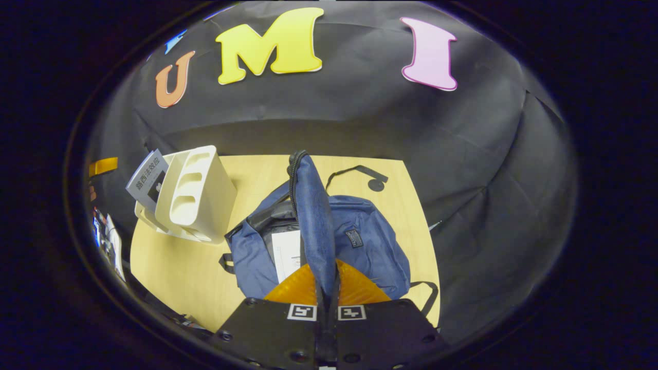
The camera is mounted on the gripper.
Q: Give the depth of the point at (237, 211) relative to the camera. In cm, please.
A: roughly 46.8 cm
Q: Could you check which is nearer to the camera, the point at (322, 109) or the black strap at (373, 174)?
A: the point at (322, 109)
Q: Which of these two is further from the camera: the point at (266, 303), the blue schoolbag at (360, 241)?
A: the blue schoolbag at (360, 241)
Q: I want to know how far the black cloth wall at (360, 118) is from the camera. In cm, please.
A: roughly 44.6 cm
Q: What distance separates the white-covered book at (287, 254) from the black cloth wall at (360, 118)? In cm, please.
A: roughly 46.8 cm
